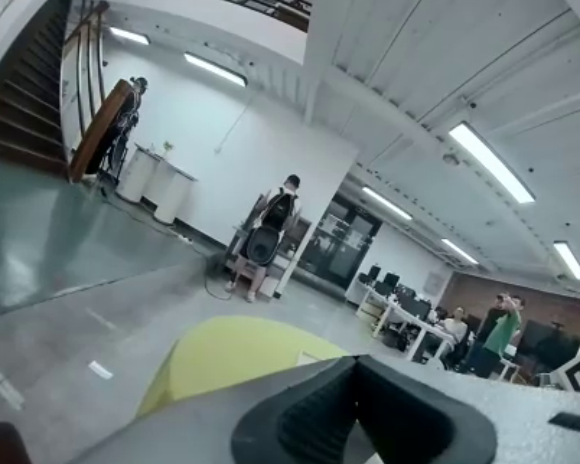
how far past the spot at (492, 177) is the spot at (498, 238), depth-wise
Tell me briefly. The spot at (498, 238) is farther by 0.98m.
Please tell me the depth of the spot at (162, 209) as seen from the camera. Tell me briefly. 3.05m or so.
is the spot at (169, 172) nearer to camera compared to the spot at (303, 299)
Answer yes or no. Yes.
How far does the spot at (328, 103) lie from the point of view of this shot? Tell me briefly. It's roughly 2.98m from the lens.
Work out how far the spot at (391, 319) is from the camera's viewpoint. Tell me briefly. 3.72m from the camera.
